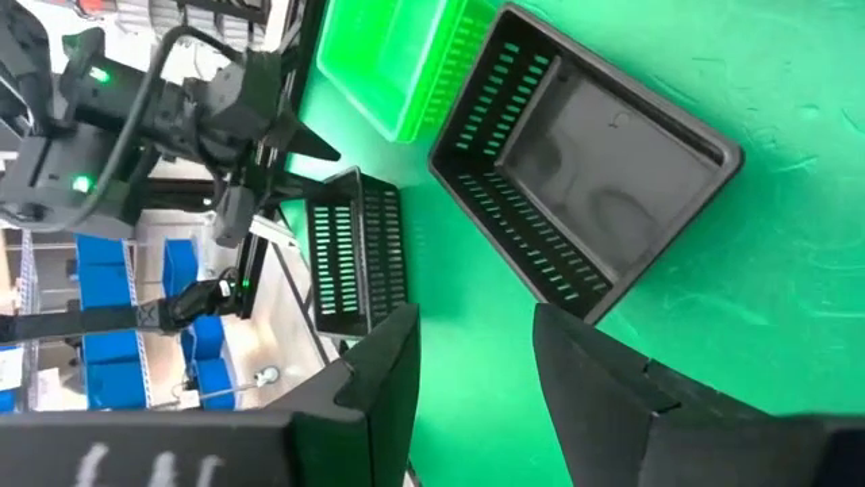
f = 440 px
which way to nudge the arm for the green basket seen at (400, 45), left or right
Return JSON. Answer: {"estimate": "left"}
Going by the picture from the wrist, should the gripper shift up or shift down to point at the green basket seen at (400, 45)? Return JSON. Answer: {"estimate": "up"}
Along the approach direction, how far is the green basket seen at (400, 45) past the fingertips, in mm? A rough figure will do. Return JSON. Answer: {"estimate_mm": 341}
